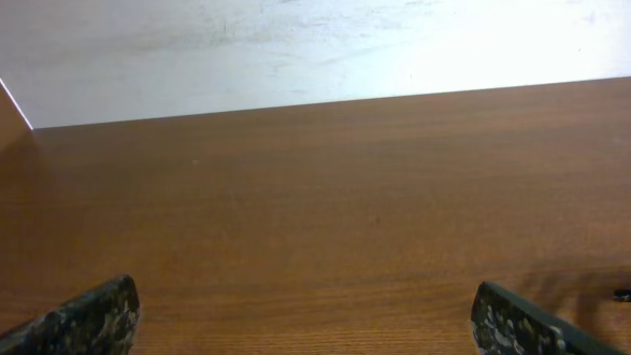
The camera is separated from the surface at <304, 253> by 32.2 cm.
The camera is separated from the surface at <45, 184> by 47.0 cm.
The camera is separated from the surface at <309, 83> by 59.4 cm.
The camera is separated from the surface at <277, 99> by 61.1 cm.
The camera is separated from the surface at <484, 121> by 49.9 cm.
The camera is separated from the surface at <517, 165> by 40.5 cm.
The surface at <148, 206> and the surface at <309, 83> sit about 32.6 cm from each other.
